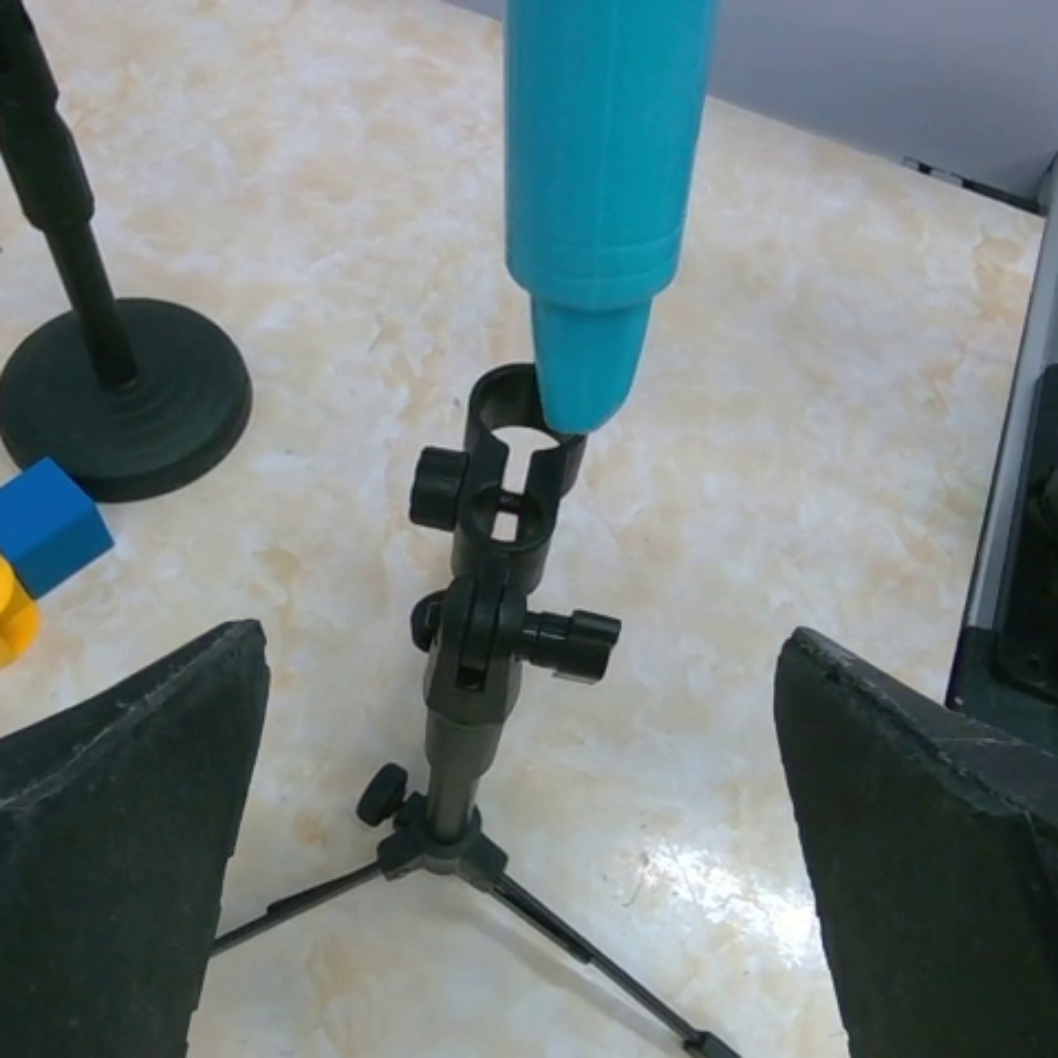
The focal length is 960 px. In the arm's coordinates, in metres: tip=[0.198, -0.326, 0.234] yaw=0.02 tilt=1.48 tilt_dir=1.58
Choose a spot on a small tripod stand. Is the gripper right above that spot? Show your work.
Small tripod stand: at (479, 633)
Going straight down, the gripper lands at: (461, 946)
Gap right in the picture: about -0.004 m
Gap up in the picture: about 0.021 m
Picture right, in the arm's axes = (cos(yaw), sin(yaw)) = (cos(0.02), sin(0.02)) = (1.000, 0.020)
Picture up, in the arm's axes = (-sin(yaw), cos(yaw)) = (-0.020, 1.000)
Move = gap right * picture right + gap up * picture up = -0.004 * (1.000, 0.020) + 0.021 * (-0.020, 1.000) = (-0.004, 0.021) m
Target = tip + move = (0.198, -0.326) + (-0.004, 0.021) = (0.194, -0.305) m
Distance to move = sqrt((-0.004)^2 + 0.021^2) = 0.021 m
Lined up (within 0.02 m)? 0.021 >= 0.02, so no
